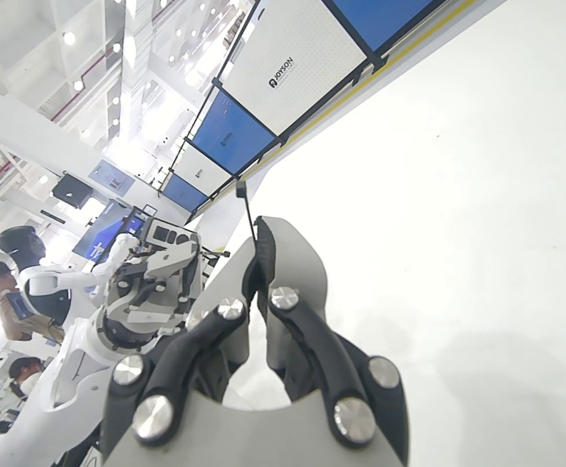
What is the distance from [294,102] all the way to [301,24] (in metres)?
0.71

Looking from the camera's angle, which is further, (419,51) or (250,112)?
(250,112)

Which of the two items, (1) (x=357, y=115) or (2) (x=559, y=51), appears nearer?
(2) (x=559, y=51)

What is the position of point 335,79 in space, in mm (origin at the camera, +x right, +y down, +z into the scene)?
(504, -1463, 2559)

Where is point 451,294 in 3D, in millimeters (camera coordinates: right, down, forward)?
(129, 47, 210)

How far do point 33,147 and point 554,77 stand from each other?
6.38 metres

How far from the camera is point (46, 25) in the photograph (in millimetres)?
4930

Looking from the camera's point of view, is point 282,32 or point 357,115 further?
point 282,32

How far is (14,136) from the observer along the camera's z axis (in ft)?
13.83

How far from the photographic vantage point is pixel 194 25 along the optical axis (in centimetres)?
607.6

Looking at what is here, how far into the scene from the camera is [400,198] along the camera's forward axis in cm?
31.5

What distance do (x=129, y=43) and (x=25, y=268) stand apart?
21.546 feet

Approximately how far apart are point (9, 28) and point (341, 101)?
6.59m

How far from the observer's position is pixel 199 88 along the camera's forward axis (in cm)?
646.3

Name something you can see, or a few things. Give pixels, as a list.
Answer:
- thin black plastic zip tie [246,208]

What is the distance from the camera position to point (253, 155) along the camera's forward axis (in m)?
3.75

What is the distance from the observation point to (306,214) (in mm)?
471

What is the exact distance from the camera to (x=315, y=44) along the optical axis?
234.2 centimetres
